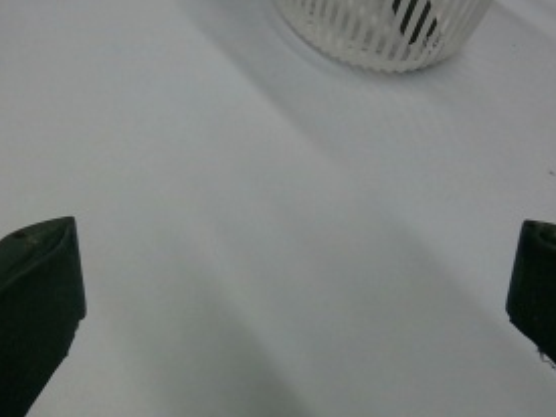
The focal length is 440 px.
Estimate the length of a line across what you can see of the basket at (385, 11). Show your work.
True size ≈ 10.6 cm
Edge pixels: (282, 18), (482, 18)
Apparent size = 482 − 282 = 200 px
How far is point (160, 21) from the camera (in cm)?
26.2
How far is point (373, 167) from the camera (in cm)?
21.5
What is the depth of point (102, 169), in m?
0.209
